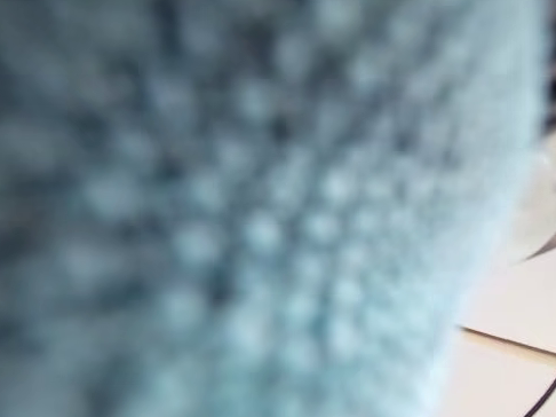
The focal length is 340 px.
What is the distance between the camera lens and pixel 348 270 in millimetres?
93

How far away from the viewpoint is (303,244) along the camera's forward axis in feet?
0.256

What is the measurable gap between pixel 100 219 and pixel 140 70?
0.67 inches

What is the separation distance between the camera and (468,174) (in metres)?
0.115

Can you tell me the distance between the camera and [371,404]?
9.4cm

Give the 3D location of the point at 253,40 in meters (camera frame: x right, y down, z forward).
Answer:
(-0.003, -0.019, 0.040)

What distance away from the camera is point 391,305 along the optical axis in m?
0.103

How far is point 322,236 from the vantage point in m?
0.081

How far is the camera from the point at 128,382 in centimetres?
3.9

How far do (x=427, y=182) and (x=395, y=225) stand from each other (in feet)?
0.055

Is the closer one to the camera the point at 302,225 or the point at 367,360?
the point at 302,225

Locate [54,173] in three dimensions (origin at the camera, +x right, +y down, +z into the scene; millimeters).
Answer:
(-23, -4, 37)

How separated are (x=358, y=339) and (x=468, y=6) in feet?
0.274

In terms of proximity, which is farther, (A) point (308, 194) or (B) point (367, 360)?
(B) point (367, 360)

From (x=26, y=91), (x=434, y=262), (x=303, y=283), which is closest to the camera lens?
(x=26, y=91)

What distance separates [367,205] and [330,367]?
0.045m

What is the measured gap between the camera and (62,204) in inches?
1.46

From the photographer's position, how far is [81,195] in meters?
0.038

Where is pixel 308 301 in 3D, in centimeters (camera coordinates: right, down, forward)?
(0.8, 2.5, 9.0)

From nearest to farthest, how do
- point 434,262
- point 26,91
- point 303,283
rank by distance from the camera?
1. point 26,91
2. point 303,283
3. point 434,262

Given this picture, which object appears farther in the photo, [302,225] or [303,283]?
[303,283]

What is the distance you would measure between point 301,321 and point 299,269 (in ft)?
0.045

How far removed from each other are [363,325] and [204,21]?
0.087m
